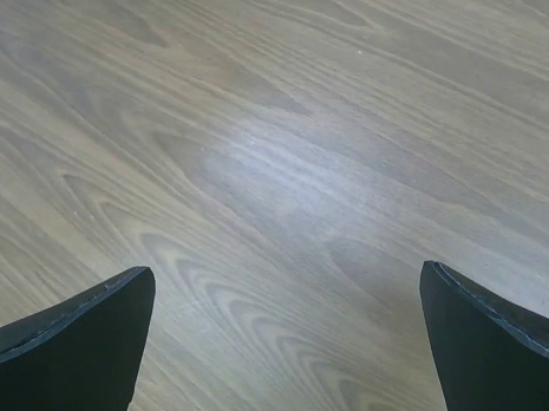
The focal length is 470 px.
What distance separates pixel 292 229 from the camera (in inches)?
12.03

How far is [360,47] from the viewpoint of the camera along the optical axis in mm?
315

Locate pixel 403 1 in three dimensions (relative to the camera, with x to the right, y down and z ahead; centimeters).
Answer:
(8.7, -13.8, 31.2)

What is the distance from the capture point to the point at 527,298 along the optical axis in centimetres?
25.1

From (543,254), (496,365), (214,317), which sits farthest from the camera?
(214,317)

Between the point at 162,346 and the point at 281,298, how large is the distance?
0.091m

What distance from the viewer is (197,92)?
1.155 feet

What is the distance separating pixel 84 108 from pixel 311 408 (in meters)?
0.287

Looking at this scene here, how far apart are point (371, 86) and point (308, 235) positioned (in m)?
0.107

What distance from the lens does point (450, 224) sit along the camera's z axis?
27.3 centimetres

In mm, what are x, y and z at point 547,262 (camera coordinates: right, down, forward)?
(153, 32, 251)

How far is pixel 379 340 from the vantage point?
0.273 metres

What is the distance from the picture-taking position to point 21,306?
0.367 meters

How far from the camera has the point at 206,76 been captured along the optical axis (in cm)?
35.2

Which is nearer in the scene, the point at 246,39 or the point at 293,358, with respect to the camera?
the point at 293,358

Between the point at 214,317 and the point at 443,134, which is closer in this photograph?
the point at 443,134

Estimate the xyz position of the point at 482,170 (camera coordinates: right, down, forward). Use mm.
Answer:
(125, -21, 273)

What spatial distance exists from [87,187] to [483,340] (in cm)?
33.3

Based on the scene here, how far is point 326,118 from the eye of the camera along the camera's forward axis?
313 mm

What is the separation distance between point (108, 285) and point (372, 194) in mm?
200

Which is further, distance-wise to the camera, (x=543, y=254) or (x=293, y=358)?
(x=293, y=358)

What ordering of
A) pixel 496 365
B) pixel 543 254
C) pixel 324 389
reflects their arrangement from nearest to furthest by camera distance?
pixel 496 365, pixel 543 254, pixel 324 389

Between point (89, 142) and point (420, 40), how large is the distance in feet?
0.853
